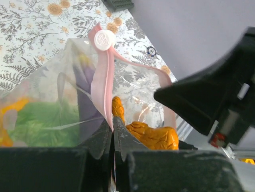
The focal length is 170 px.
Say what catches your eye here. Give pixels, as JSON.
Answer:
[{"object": "zip-top bag", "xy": [46, 104]}]

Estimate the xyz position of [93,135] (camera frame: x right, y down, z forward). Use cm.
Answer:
(-1.9, 2.2, 9.6)

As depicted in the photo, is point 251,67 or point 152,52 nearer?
point 251,67

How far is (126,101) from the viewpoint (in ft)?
1.720

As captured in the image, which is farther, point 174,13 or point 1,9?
point 174,13

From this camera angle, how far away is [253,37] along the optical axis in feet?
0.464

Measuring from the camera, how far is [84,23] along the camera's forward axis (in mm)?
522

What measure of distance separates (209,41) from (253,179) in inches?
15.55

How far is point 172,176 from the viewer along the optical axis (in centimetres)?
3.1

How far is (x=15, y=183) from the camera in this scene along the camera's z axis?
28 millimetres

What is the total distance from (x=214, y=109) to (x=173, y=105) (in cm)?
4.9

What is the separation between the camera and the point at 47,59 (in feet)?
1.443

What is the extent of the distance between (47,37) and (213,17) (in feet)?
1.555

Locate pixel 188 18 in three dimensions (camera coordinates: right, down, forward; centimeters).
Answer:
(19.1, -24.2, 55.2)

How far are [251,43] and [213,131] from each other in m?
0.092

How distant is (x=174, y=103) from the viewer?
21.1 cm

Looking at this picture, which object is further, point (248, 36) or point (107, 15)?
point (107, 15)

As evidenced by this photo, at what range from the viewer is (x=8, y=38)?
407 millimetres
